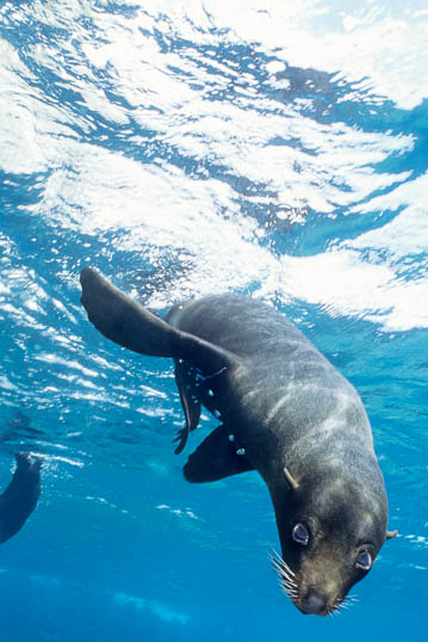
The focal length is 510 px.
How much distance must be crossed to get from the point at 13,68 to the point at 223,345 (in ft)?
17.7

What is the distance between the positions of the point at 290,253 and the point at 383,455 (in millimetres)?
9500

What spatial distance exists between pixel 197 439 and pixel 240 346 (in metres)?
12.5

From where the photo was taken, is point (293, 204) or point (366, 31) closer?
point (366, 31)

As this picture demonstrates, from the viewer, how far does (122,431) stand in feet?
58.3

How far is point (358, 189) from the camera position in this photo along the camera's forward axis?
7756mm

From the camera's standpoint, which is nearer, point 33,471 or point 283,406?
point 283,406

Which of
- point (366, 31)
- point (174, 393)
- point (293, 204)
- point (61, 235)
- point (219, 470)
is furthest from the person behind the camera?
point (174, 393)

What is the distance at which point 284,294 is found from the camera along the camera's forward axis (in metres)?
10.1

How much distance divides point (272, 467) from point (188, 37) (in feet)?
18.1

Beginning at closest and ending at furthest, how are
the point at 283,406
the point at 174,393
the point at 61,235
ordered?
1. the point at 283,406
2. the point at 61,235
3. the point at 174,393

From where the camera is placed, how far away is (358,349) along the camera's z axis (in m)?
11.3

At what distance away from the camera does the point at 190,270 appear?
9.69 m

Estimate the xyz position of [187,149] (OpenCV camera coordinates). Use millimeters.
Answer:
(-366, -2507, 7598)

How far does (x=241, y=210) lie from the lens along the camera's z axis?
8.36 meters

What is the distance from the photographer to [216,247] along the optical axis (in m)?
9.12

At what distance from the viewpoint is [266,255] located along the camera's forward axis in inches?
362

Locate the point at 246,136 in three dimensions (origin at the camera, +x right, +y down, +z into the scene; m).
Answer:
(0.47, -2.58, 7.21)

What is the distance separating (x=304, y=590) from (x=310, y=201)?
684 centimetres

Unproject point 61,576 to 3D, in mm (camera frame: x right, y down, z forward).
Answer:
(-20070, 33961, 68713)

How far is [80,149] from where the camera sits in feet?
26.3

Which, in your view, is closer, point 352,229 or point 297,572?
point 297,572

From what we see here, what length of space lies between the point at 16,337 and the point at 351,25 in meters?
10.7
